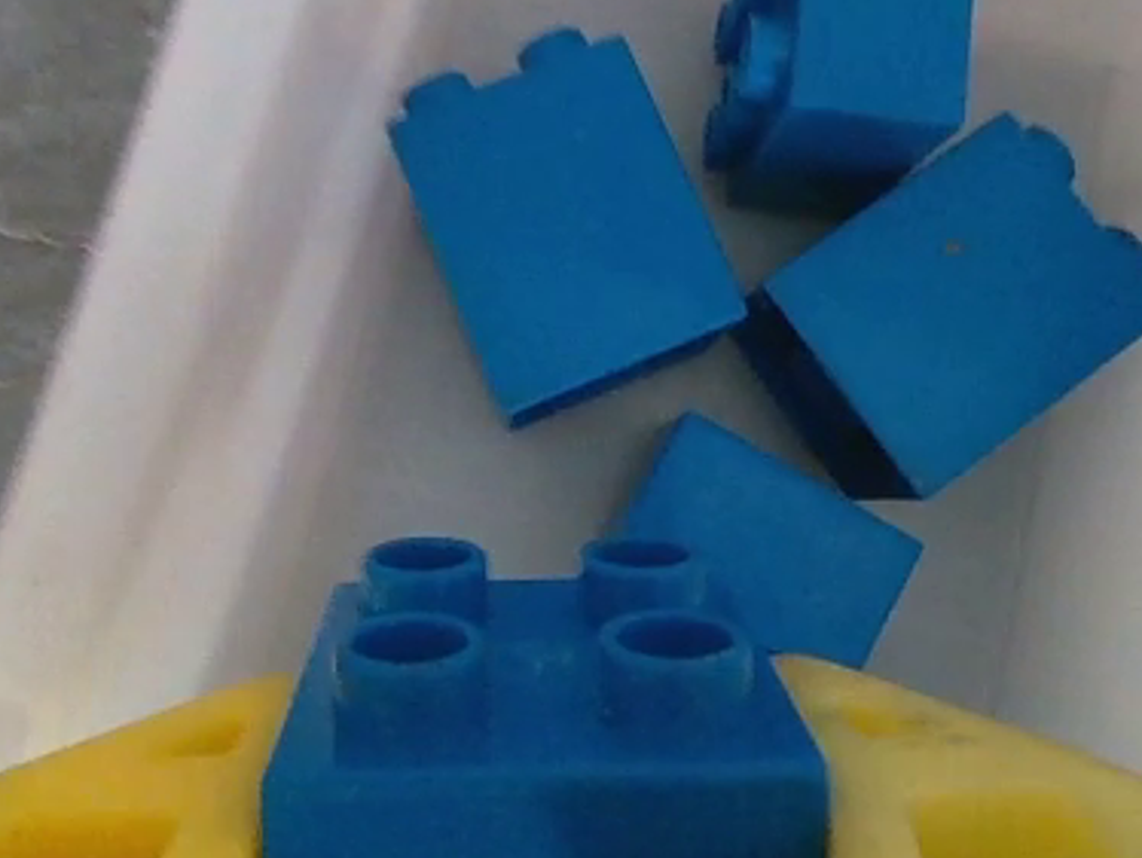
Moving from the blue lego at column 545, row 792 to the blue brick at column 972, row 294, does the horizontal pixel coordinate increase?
Yes
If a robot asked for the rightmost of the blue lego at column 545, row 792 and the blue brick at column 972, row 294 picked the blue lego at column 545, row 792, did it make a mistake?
Yes
